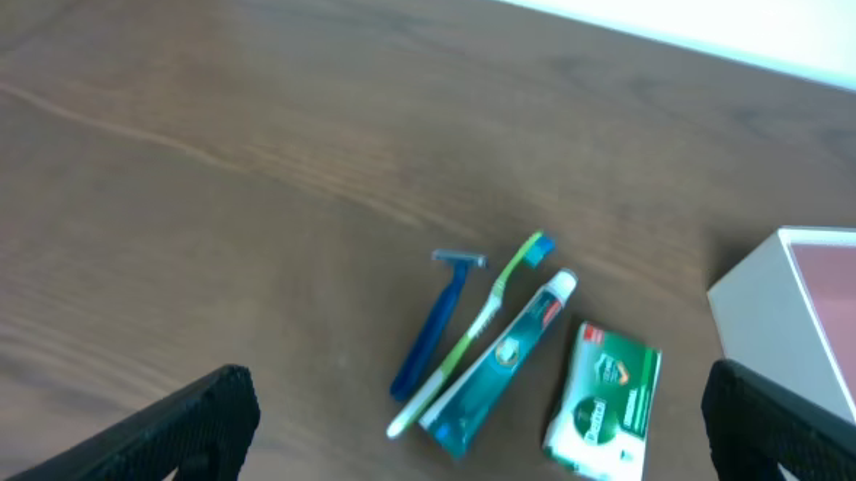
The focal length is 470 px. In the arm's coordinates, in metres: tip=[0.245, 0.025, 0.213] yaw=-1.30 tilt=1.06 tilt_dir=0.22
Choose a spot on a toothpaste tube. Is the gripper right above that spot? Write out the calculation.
Toothpaste tube: at (454, 417)
Where the gripper would land: below the image
Gap right in the image ≈ 0.013 m
Gap up in the image ≈ 0.039 m
Image right, in the arm's axes = (cos(yaw), sin(yaw)) = (cos(-1.30), sin(-1.30)) = (0.267, -0.964)
Image up, in the arm's axes = (-sin(yaw), cos(yaw)) = (0.964, 0.267)
Move = gap right × image right + gap up × image up = 0.013 × (0.267, -0.964) + 0.039 × (0.964, 0.267) = (0.041, -0.002) m
New position = tip + move = (0.245, 0.025) + (0.041, -0.002) = (0.286, 0.023) m
Distance to move = √(0.041² + (-0.002)²) = 0.041 m
Lined up (within 0.02 m)? 0.041 ≥ 0.02, so no
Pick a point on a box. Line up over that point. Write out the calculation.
Box: at (808, 336)
Where the gripper would land: below the image
Gap right in the image ≈ 0.206 m
Gap up in the image ≈ 0.070 m
Image right, in the arm's axes = (cos(yaw), sin(yaw)) = (cos(-1.30), sin(-1.30)) = (0.267, -0.964)
Image up, in the arm's axes = (-sin(yaw), cos(yaw)) = (0.964, 0.267)
Move = gap right × image right + gap up × image up = 0.206 × (0.267, -0.964) + 0.070 × (0.964, 0.267) = (0.122, -0.180) m
New position = tip + move = (0.245, 0.025) + (0.122, -0.180) = (0.367, -0.155) m
Distance to move = √(0.122² + (-0.180)²) = 0.217 m
Lined up before the move (within 0.02 m)? 0.217 ≥ 0.02, so no
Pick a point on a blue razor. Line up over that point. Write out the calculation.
Blue razor: at (462, 260)
Where the gripper would land: below the image
Gap right in the image ≈ 0.018 m
Gap up in the image ≈ 0.156 m
Image right, in the arm's axes = (cos(yaw), sin(yaw)) = (cos(-1.30), sin(-1.30)) = (0.267, -0.964)
Image up, in the arm's axes = (-sin(yaw), cos(yaw)) = (0.964, 0.267)
Move = gap right × image right + gap up × image up = 0.018 × (0.267, -0.964) + 0.156 × (0.964, 0.267) = (0.155, 0.024) m
New position = tip + move = (0.245, 0.025) + (0.155, 0.024) = (0.400, 0.049) m
Distance to move = √(0.155² + 0.024²) = 0.157 m
Lined up before the move (within 0.02 m)? 0.157 ≥ 0.02, so no
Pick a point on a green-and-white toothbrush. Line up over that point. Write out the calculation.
Green-and-white toothbrush: at (538, 247)
Where the gripper would land: below the image
Gap right in the image ≈ 0.076 m
Gap up in the image ≈ 0.167 m
Image right, in the arm's axes = (cos(yaw), sin(yaw)) = (cos(-1.30), sin(-1.30)) = (0.267, -0.964)
Image up, in the arm's axes = (-sin(yaw), cos(yaw)) = (0.964, 0.267)
Move = gap right × image right + gap up × image up = 0.076 × (0.267, -0.964) + 0.167 × (0.964, 0.267) = (0.181, -0.029) m
New position = tip + move = (0.245, 0.025) + (0.181, -0.029) = (0.426, -0.004) m
Distance to move = √(0.181² + (-0.029)²) = 0.183 m
Lined up before the move (within 0.02 m)? 0.183 ≥ 0.02, so no
